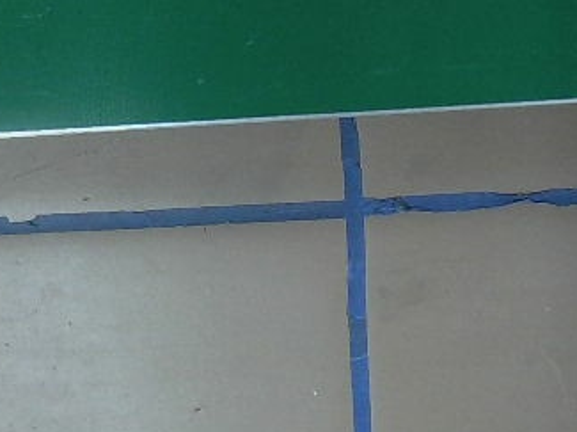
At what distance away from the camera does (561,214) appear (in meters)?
0.451

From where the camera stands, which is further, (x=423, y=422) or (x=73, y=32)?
(x=423, y=422)

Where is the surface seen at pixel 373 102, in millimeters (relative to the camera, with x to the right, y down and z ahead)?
(38, -51, 375)

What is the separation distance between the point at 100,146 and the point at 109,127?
0.255 ft

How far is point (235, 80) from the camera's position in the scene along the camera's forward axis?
377mm

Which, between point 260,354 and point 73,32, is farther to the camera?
point 260,354

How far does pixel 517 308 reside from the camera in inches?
17.94

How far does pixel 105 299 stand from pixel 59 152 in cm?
8.4

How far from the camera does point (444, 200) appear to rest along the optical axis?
45.2 cm

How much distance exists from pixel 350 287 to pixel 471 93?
13.6 centimetres

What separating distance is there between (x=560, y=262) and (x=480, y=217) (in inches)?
2.02

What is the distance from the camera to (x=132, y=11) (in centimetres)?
37.7

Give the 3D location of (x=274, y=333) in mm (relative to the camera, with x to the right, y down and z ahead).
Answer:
(-8, 66, 462)

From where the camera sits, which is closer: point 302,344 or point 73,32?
point 73,32

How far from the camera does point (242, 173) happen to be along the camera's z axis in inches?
17.90

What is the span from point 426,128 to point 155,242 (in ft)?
0.529

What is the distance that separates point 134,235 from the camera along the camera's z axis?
45.9cm

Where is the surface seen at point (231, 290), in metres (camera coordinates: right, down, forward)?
(-0.032, 0.042, 0.460)

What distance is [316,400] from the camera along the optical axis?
1.523 feet

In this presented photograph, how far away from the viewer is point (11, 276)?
464mm

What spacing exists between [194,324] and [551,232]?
0.205 meters
